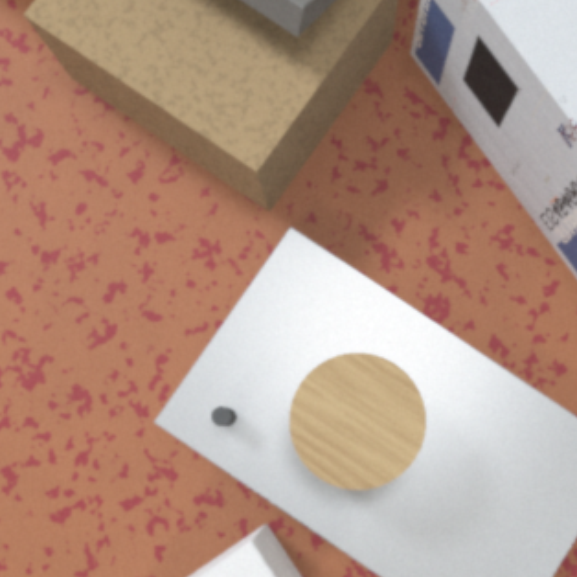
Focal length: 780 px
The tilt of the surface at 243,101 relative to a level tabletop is 0 degrees.
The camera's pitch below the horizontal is 79 degrees.
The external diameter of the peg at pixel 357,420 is 5 cm.
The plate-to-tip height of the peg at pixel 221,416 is 2 cm.
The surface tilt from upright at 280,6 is 23 degrees.
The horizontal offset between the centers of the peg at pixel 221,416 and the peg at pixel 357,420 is 6 cm.
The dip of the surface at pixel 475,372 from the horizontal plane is 0 degrees.
